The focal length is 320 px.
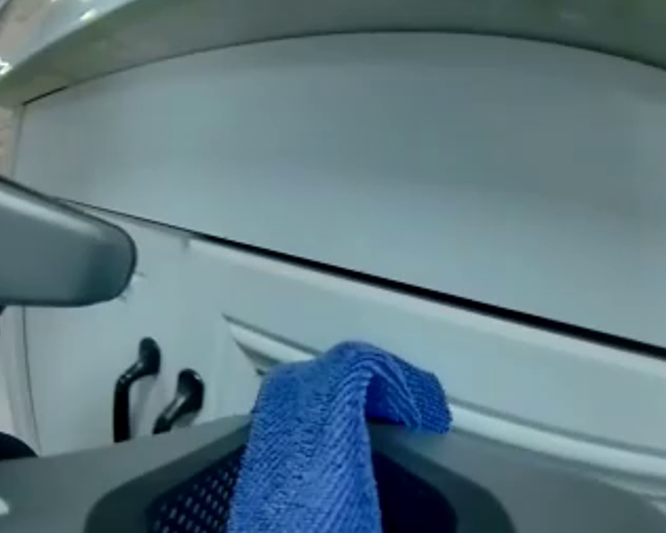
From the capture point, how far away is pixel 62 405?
0.22m

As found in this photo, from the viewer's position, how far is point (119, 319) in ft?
0.57

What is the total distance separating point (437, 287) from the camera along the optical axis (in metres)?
0.10

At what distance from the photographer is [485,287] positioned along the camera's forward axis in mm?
99

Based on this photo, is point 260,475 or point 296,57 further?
point 296,57

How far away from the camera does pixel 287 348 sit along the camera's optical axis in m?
0.13

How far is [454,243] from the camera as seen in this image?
101 mm

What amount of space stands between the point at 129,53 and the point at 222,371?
186 millimetres

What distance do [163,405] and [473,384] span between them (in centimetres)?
15.9

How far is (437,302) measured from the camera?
105mm

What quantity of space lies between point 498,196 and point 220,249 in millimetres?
112

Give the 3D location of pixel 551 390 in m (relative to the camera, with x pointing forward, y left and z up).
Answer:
(0.091, -0.072, -0.041)

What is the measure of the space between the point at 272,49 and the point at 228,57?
0.082 feet

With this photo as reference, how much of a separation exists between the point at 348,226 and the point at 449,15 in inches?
3.27

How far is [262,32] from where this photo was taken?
0.389ft

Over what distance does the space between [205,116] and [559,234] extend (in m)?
0.15

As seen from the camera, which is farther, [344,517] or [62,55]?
[62,55]

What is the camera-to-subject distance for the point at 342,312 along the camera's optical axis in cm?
11.6

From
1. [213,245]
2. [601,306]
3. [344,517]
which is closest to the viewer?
[344,517]

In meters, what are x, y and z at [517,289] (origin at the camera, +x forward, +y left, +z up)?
(0.095, -0.059, -0.008)

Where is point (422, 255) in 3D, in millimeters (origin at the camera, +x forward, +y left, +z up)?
(105, -30, 3)

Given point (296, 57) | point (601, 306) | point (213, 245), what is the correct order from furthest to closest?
point (213, 245), point (296, 57), point (601, 306)

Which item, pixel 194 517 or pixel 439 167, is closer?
pixel 194 517
